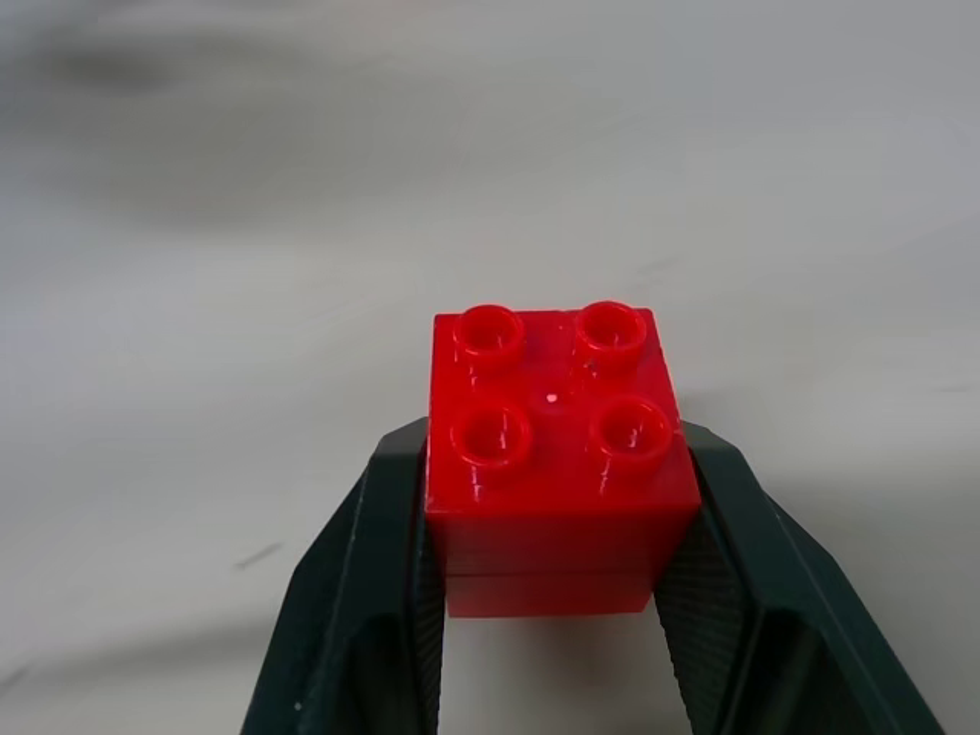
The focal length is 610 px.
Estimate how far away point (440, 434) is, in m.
0.07
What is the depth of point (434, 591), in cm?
6.9
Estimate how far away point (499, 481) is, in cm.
6.7
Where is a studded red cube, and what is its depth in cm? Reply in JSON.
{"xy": [559, 473], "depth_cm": 6.8}
